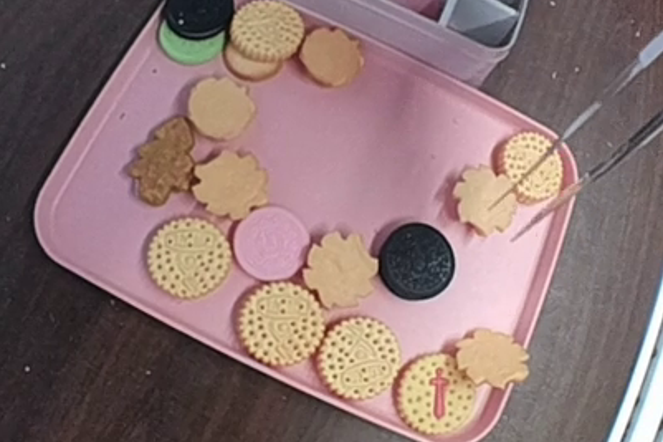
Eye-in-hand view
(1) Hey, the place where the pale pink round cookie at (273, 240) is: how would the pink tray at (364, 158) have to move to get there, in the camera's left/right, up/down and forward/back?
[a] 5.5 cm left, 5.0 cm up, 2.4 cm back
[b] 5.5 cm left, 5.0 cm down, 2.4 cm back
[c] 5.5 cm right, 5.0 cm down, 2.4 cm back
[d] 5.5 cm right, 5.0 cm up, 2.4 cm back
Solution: [b] 5.5 cm left, 5.0 cm down, 2.4 cm back
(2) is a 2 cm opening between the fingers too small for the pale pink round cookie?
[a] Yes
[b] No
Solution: [a] Yes
